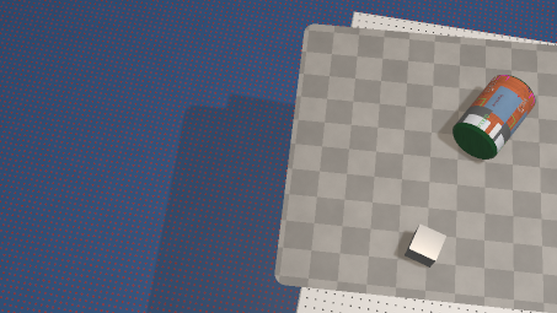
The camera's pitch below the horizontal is 66 deg.
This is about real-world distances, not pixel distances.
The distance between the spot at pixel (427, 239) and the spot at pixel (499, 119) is 20.1 centimetres.
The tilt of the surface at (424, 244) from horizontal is 0 deg.
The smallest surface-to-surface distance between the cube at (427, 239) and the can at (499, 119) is 14.1 centimetres.
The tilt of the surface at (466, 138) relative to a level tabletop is 90 deg.
